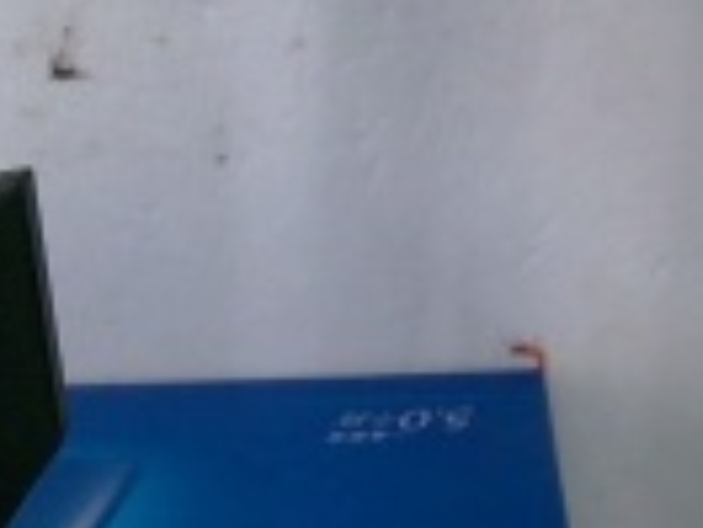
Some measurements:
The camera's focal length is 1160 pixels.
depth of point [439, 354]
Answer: 30.1 centimetres
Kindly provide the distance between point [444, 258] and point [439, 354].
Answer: 2.6 centimetres
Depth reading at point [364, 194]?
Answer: 29.0 centimetres
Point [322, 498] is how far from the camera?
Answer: 24.6 centimetres
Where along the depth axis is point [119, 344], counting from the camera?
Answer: 30.8 centimetres
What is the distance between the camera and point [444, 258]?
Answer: 29.3 centimetres
